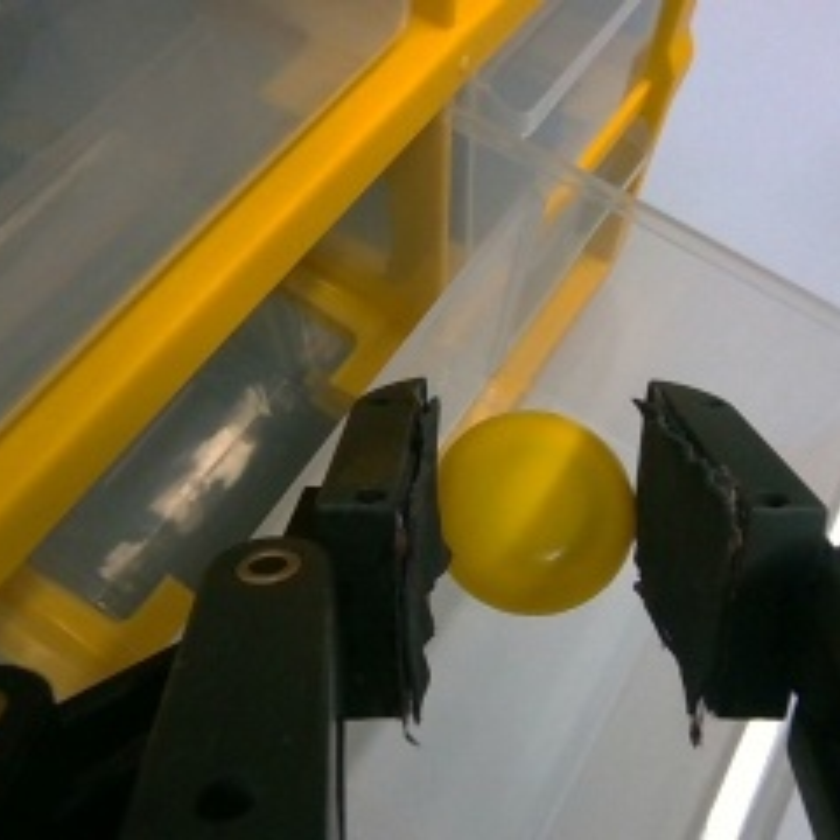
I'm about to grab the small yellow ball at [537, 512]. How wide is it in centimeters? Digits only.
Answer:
2.4
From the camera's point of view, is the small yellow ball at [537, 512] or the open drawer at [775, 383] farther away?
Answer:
open drawer
